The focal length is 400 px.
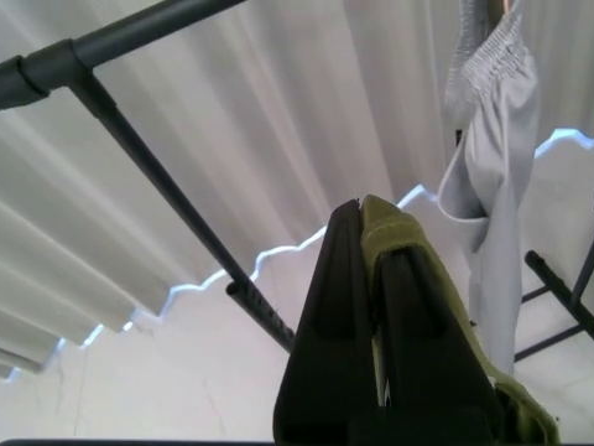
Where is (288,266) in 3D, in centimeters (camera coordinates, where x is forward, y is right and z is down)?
(158.4, -2.6, 17.2)

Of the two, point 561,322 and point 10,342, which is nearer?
point 561,322

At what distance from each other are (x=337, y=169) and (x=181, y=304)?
0.83 metres

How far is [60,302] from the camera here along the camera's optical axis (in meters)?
1.49

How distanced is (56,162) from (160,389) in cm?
81.9

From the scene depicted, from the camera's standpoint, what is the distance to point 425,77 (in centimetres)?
119.4

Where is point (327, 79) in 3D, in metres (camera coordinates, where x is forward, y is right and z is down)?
(1.142, 0.089, -0.406)

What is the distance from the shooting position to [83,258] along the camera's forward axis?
135.7 cm

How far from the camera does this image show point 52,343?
165.5 cm

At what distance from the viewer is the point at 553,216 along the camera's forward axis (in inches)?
51.88

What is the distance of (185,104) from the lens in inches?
43.28

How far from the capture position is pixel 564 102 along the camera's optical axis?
54.97 inches

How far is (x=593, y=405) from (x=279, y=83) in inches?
46.59

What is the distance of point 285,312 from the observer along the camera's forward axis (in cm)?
145.1

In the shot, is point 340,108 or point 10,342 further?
point 10,342

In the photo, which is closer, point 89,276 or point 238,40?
point 238,40

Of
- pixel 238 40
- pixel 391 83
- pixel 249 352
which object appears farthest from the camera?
pixel 249 352

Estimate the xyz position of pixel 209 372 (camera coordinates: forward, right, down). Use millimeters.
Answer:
(1407, -296, 514)

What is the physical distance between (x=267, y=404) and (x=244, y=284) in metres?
0.78

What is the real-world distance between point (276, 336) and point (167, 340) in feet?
3.09

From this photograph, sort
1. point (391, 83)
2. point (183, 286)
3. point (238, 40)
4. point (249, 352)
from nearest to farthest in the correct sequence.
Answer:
point (238, 40)
point (391, 83)
point (249, 352)
point (183, 286)

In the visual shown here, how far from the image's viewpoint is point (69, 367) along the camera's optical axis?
163.0 centimetres

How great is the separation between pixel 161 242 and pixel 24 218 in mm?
403
